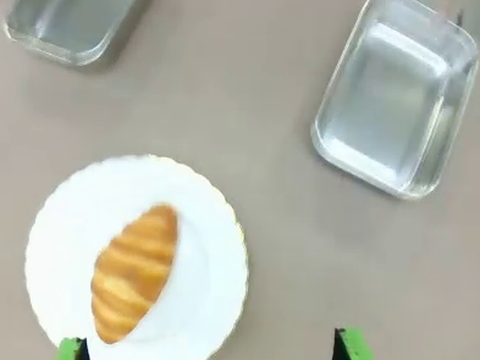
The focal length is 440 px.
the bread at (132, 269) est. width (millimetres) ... 63
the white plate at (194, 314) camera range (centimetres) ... 41.8
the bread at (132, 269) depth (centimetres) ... 39.0
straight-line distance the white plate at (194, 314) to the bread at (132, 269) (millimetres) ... 78
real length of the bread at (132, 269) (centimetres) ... 12.5
